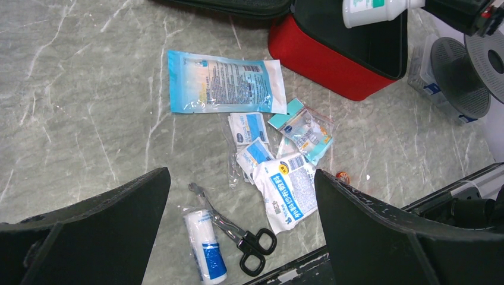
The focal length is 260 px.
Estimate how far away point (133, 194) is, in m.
0.105
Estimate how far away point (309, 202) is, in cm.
37.4
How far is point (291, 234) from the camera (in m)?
0.368
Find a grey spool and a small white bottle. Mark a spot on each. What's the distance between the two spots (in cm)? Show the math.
Grey spool: pixel (464, 90), depth ≈ 55.3 cm
Small white bottle: pixel (364, 12), depth ≈ 35.0 cm
Gap in the image plane ≈ 31.6 cm
Depth gap = 55.3 − 35.0 = 20.3 cm
Straight-line distance = √(gap in the image plane² + depth gap²) = √(31.6² + 20.3²) = 37.6 cm
